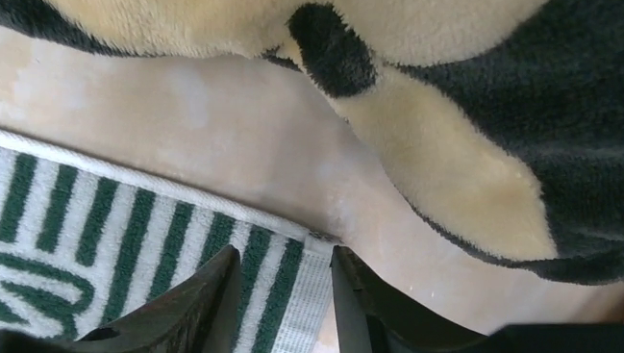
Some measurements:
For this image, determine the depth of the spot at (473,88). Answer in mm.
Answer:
Roughly 90 millimeters.
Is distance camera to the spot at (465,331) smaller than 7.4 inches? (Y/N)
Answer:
Y
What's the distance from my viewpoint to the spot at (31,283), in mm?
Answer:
Maybe 164 millimeters.
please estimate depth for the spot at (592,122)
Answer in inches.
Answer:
Approximately 2.9 inches.
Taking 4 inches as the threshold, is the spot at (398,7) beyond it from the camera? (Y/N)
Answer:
N
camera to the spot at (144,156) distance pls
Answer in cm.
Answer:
16.7 centimeters from the camera.
